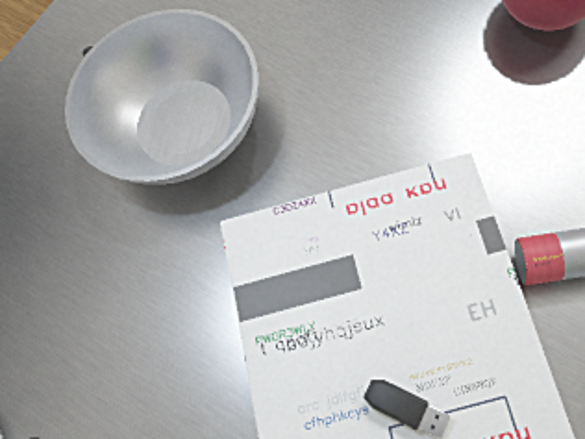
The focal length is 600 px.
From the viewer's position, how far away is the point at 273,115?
15.56 inches

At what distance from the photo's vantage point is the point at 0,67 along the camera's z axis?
0.46 m

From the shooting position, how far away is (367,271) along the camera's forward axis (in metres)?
0.33

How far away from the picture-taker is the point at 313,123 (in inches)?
15.23

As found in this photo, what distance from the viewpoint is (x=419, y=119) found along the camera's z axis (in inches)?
14.66

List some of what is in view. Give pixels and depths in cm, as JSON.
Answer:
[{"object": "battery", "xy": [569, 254], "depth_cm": 29.7}, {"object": "bowl", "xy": [163, 97], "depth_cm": 41.3}, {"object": "USB stick", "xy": [406, 408], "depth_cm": 28.6}, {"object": "book", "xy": [426, 332], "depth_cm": 30.6}]

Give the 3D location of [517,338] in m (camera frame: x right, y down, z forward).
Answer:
(0.115, 0.060, 0.295)

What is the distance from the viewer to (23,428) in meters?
0.35

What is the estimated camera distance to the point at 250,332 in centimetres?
32.6

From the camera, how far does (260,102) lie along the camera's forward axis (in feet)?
1.31
